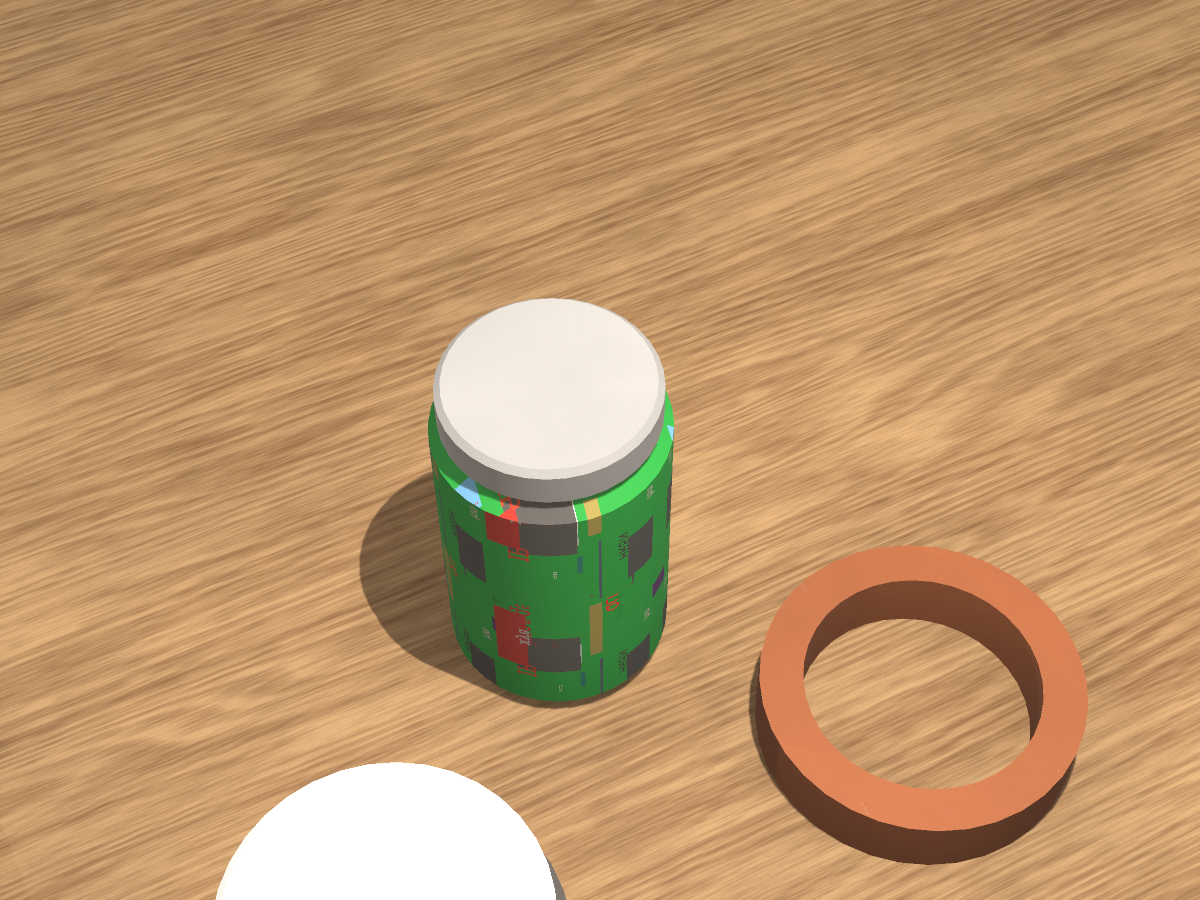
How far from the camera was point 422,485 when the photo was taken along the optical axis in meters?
0.68

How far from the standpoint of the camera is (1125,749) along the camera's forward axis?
61.5cm

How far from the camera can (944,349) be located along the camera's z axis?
716mm

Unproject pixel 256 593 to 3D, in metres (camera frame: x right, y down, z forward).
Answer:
(-0.118, 0.049, 0.653)

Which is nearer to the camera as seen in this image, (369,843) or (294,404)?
(369,843)

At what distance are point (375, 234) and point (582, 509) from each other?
9.94 inches

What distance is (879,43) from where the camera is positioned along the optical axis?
819 millimetres

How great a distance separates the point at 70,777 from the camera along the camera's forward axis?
2.005 feet

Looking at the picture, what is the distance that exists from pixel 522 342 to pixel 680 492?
14.2 centimetres

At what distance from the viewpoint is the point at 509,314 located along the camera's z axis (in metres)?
0.56

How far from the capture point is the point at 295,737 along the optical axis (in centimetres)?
61.9

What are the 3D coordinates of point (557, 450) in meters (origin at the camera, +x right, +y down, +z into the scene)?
(-0.012, 0.000, 0.529)

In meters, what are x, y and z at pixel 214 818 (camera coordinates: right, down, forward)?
(-0.122, 0.117, 0.602)

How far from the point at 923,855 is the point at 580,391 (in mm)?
182

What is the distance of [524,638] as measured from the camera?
23.25 inches

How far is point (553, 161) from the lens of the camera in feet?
2.55

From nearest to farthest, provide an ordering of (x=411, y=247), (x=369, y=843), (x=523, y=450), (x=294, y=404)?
(x=369, y=843) < (x=523, y=450) < (x=294, y=404) < (x=411, y=247)

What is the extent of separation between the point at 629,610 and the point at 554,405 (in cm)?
8.4

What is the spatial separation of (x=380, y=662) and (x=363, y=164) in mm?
237

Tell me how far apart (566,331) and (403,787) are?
0.15 meters

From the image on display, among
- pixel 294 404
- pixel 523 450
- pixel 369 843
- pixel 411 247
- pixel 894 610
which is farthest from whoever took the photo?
pixel 411 247

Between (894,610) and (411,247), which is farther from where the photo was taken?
(411,247)
